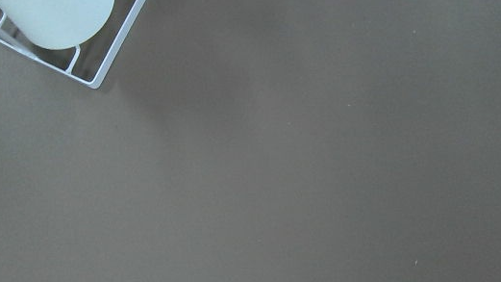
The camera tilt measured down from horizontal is 80 deg.
